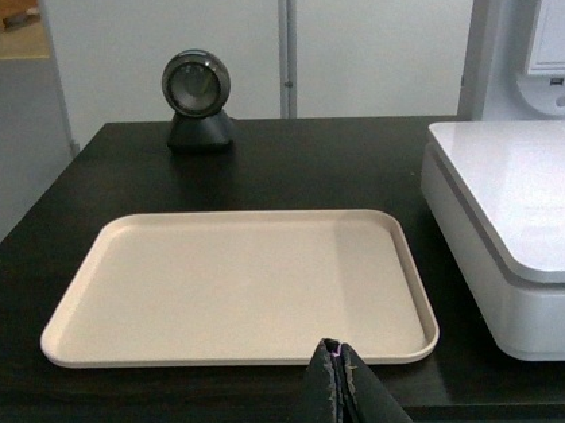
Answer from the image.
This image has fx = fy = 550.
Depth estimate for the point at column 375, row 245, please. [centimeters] Depth: 53.4 cm.
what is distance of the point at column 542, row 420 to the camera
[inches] Estimated at 14.2 in.
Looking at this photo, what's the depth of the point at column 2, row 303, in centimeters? About 47.5 cm.
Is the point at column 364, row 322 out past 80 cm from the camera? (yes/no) no
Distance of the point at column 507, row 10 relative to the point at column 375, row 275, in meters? About 0.351 m, straight-line.
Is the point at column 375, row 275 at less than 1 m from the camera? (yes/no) yes
